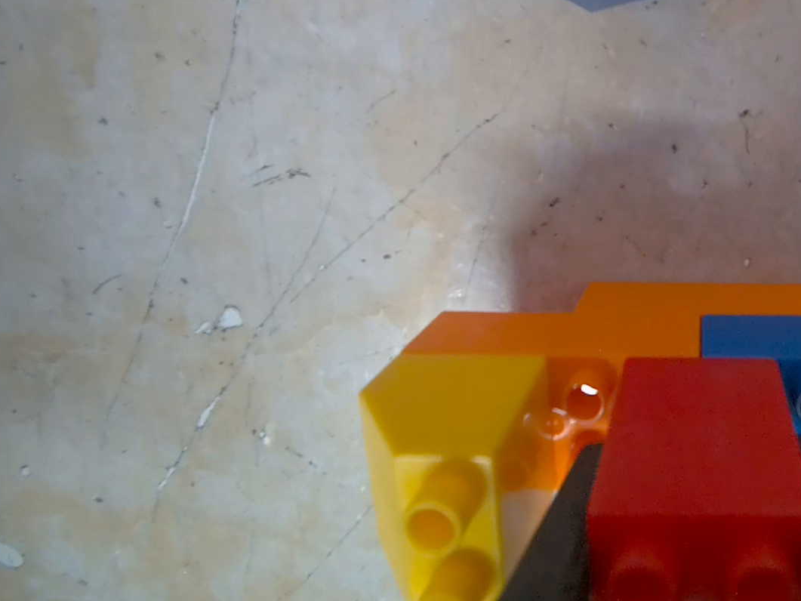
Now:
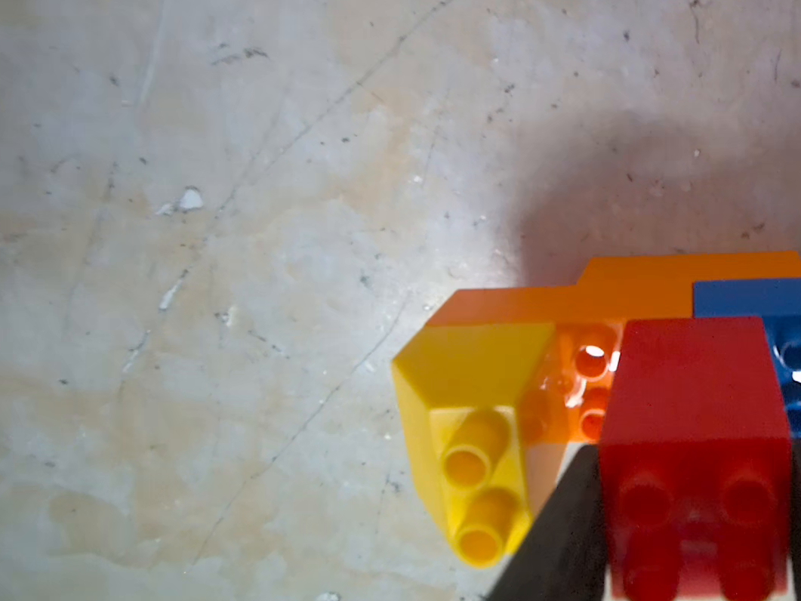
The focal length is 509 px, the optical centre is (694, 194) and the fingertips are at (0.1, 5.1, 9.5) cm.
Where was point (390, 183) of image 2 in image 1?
[431, 298]
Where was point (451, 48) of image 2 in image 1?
[495, 164]
